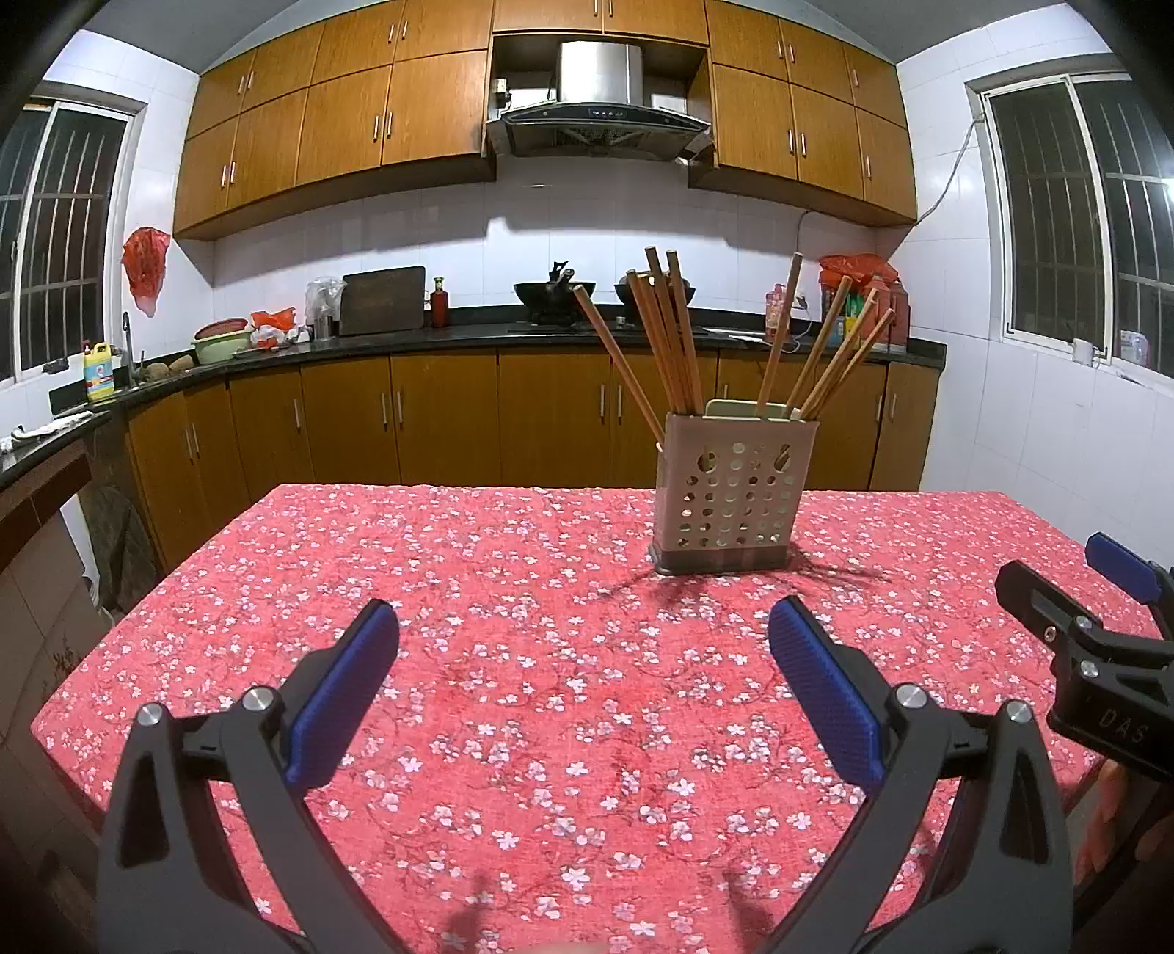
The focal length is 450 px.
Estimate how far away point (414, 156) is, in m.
1.296
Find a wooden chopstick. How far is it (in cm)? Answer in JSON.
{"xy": [613, 346], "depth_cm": 30.4}
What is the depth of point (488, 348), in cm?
140.9
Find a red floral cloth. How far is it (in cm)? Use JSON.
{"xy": [585, 750], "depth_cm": 21.5}
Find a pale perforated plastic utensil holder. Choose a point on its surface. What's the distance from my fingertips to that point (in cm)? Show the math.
Where the fingertips would meet: at (584, 596), depth: about 13.1 cm
Pale perforated plastic utensil holder: at (731, 472), depth: about 35.2 cm
Forward = object depth - fingertip depth = 35.2 - 13.1 = 22.1 cm
Right of the fingertips: about 11.9 cm
Down from the fingertips: about -4.0 cm
Total distance = sqrt(forward^2 + right^2 + down^2) = sqrt(22.1^2 + 11.9^2 + (-4.0)^2) = 25.4 cm
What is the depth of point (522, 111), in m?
1.213
